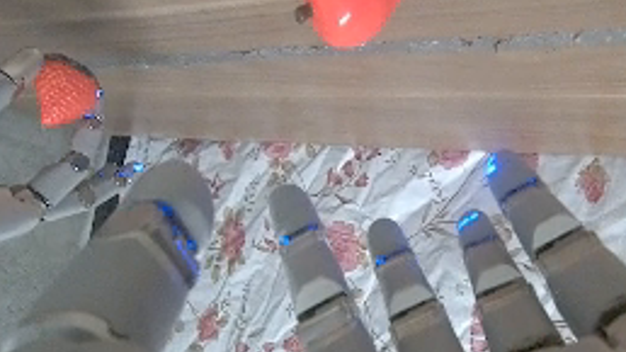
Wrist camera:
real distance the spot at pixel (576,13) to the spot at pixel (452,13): 0.084 meters
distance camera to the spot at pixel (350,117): 0.667 meters
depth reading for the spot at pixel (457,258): 0.650 meters
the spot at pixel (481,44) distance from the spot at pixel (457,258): 0.305 meters
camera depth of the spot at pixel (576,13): 0.338 meters
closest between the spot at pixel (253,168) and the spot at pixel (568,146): the spot at pixel (568,146)
